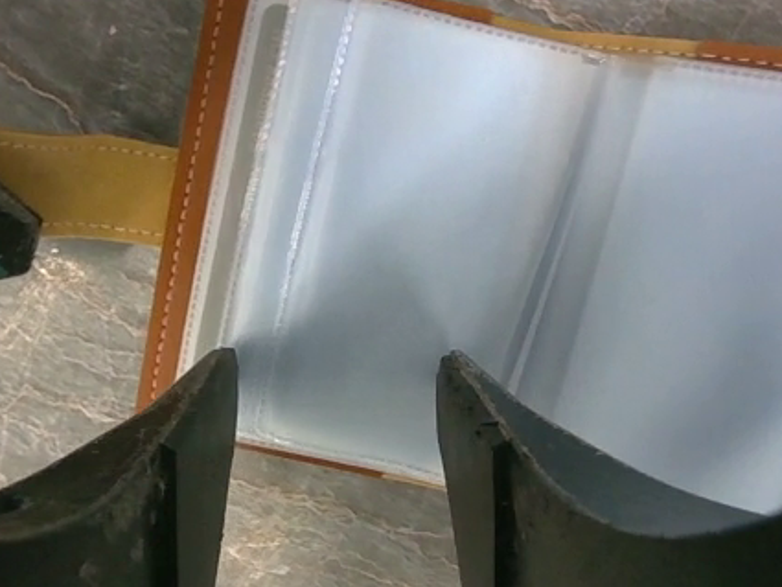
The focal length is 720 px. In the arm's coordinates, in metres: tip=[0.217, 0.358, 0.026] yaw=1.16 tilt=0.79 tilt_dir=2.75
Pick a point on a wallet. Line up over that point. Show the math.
Wallet: pixel (672, 236)
Spot straight below the gripper: (334, 365)
Offset right in the image: about 0.068 m
Offset up in the image: about 0.027 m
Image right, in the arm's axes = (cos(yaw), sin(yaw)) = (cos(1.16), sin(1.16)) = (0.399, 0.917)
Image up, in the arm's axes = (-sin(yaw), cos(yaw)) = (-0.917, 0.399)
Move = offset right * image right + offset up * image up = 0.068 * (0.399, 0.917) + 0.027 * (-0.917, 0.399) = (0.002, 0.073) m
Goal = tip + move = (0.217, 0.358) + (0.002, 0.073) = (0.219, 0.431) m
Length of the move = sqrt(0.002^2 + 0.073^2) = 0.073 m
Lined up to begin with (within 0.02 m)? 0.073 >= 0.02, so no
